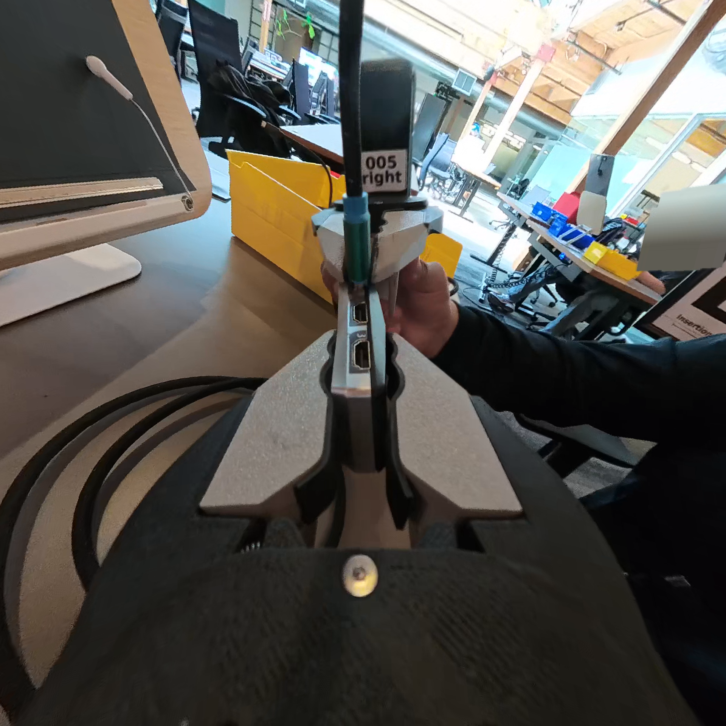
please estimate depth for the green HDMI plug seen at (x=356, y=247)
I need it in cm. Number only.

12.3

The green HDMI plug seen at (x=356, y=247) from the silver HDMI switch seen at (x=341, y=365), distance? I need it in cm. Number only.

5.3

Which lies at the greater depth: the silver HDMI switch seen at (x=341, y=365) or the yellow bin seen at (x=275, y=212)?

yellow bin

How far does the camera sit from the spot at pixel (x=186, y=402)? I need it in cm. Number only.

21.7

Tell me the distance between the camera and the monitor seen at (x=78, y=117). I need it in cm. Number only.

19.7

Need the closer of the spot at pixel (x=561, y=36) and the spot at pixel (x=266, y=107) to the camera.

spot at pixel (x=266, y=107)

